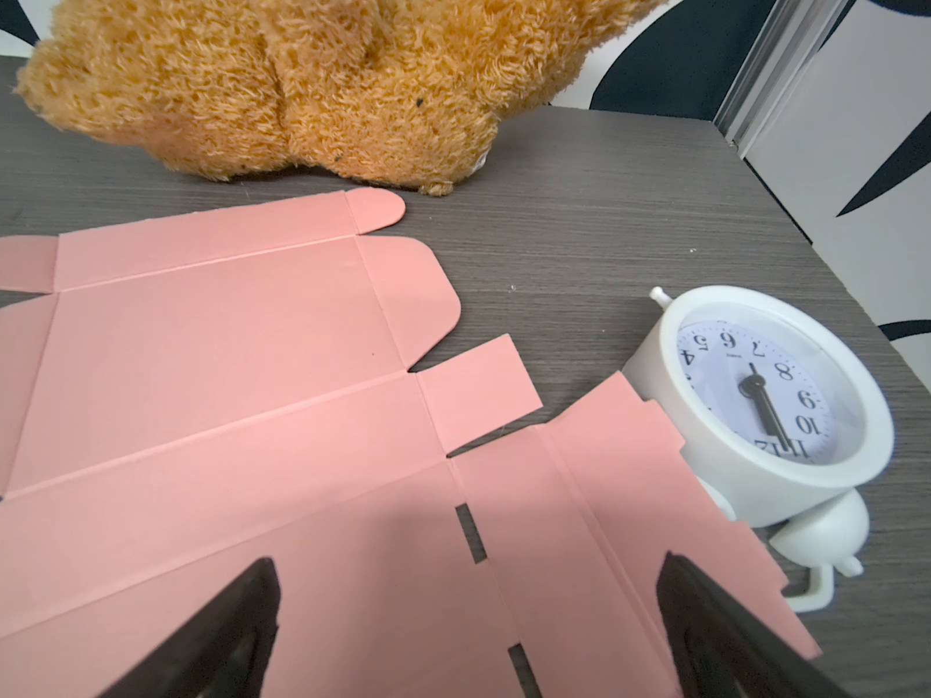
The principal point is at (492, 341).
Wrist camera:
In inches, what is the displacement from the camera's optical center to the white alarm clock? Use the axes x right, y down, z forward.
(4.6, 0.7, 6.0)

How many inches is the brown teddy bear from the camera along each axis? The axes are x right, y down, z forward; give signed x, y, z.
(-1.8, -4.6, 7.3)

